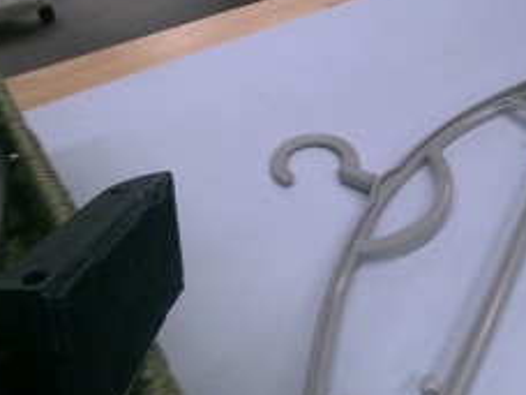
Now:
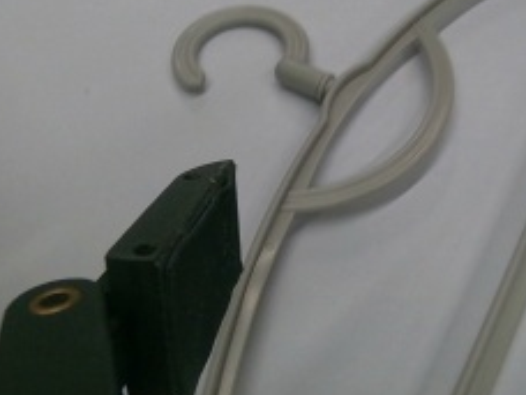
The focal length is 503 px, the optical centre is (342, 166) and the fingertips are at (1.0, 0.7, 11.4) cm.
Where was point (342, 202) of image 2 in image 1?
[387, 247]
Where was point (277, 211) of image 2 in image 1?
[347, 252]
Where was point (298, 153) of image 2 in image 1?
[357, 219]
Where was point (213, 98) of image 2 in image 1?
[298, 189]
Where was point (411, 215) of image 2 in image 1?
[429, 258]
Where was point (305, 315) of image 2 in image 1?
[367, 313]
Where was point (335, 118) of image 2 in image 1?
[379, 200]
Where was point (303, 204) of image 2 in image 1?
[363, 248]
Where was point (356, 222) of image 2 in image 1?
[394, 263]
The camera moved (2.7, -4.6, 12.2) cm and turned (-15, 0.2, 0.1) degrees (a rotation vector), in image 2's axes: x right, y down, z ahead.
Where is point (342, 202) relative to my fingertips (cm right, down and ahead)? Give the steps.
Match in image 1: (387, 247)
Lens distortion: small
With the camera's turn undone = (387, 247) rotated by (15, -0.2, -0.1) degrees = (385, 114)
Disparity in y = 114 - 202 = -88 px
Pixels from centre = 114 - 166 = -52 px
Depth = (focal length × move down - pixels from centre × move ahead) / disparity = (503 × (-4.6) - (-52) × 12.2) / (-88) = (-2313.8 - (-634.4)) / (-88) = -1679.4 / (-88) = 19.1 cm
Right of the camera = (x - centre x) × depth / focal length = (342 - 342) × 19.1 / 503 = 0.0 cm
Down from the camera = (y - centre y) × depth / focal length = (202 - 166) × 19.1 / 503 = 1.4 cm
From the fingertips = (right, down, depth) - fingertips = (0.0, 1.4, 19.1) - (1.0, 0.7, 11.4) = (-1.0, 0.7, 7.7) cm
Between the fingers? no
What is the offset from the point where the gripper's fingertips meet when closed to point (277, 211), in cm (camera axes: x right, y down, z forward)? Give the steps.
Match in image 1: (347, 252)
Lens distortion: small
With the camera's turn undone = (347, 252) rotated by (15, -0.2, -0.1) degrees = (345, 119)
Disparity in y = 119 - 211 = -92 px
Pixels from centre = 119 - 166 = -47 px
Depth = (focal length × move down - pixels from centre × move ahead) / disparity = (503 × (-4.6) - (-47) × 12.2) / (-92) = (-2313.8 - (-573.4)) / (-92) = -1740.4 / (-92) = 18.9 cm
Right of the camera = (x - centre x) × depth / focal length = (277 - 342) × 18.9 / 503 = -2.4 cm
Down from the camera = (y - centre y) × depth / focal length = (211 - 166) × 18.9 / 503 = 1.7 cm
From the fingertips = (right, down, depth) - fingertips = (-2.4, 1.7, 18.9) - (1.0, 0.7, 11.4) = (-3.4, 1.0, 7.5) cm
Between the fingers? no
